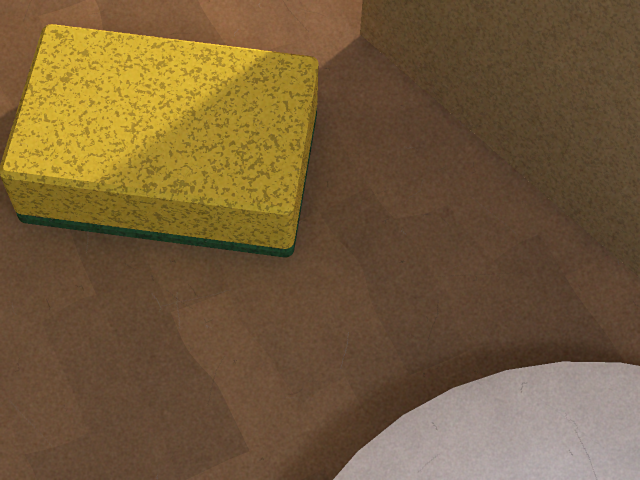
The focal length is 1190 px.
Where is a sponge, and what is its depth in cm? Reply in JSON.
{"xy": [163, 140], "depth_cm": 42.2}
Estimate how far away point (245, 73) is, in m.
0.436
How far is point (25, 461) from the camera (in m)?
0.403
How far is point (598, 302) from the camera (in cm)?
43.5
